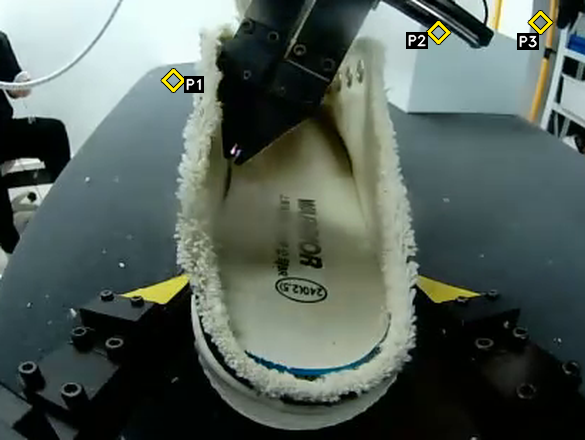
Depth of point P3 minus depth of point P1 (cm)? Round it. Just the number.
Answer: 69
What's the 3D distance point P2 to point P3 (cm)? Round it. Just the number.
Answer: 193
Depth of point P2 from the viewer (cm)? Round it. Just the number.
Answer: 29
